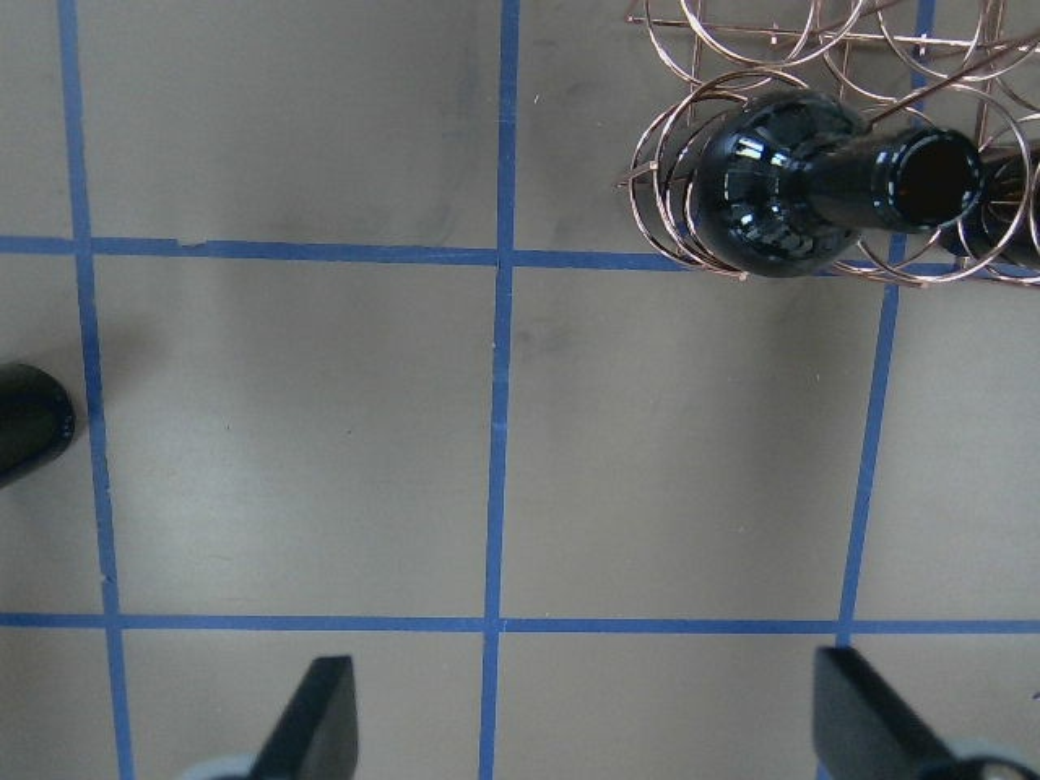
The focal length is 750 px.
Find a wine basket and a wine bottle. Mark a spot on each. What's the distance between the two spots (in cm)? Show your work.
Wine basket: at (865, 52), depth ≈ 42.9 cm
Wine bottle: at (38, 418), depth ≈ 41.7 cm
Offset in the image plane ≈ 51.1 cm
Depth offset = 42.9 − 41.7 = 1.2 cm
Distance = √(offset in the image plane² + depth offset²) = √(51.1² + 1.2²) = 51.1 cm
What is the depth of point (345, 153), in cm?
42.8
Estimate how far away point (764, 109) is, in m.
0.280
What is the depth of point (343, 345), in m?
0.452
